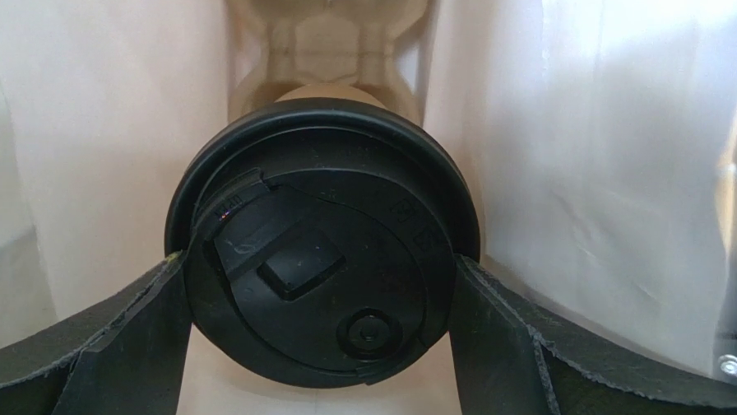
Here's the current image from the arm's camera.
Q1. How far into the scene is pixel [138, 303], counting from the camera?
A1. approximately 101 millimeters

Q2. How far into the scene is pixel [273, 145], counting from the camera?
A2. approximately 134 millimeters

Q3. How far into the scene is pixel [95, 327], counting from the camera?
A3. approximately 88 millimeters

